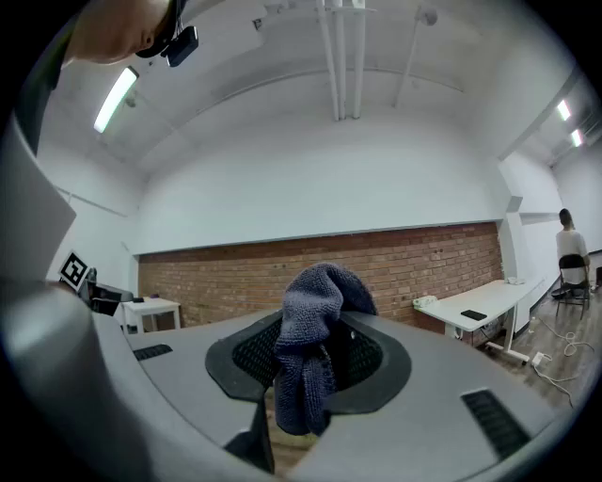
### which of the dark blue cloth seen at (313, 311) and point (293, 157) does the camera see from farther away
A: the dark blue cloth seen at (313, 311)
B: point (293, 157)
B

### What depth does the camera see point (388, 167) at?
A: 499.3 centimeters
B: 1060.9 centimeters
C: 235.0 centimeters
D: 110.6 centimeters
D

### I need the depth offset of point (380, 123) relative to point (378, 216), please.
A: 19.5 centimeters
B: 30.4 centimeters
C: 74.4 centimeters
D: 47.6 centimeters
A

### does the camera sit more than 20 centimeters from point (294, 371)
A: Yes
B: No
B

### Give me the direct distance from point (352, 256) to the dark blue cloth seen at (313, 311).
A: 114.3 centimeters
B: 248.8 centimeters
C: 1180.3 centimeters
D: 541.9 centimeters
A

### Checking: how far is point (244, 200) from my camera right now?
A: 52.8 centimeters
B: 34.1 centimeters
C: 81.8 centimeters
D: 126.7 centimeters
D

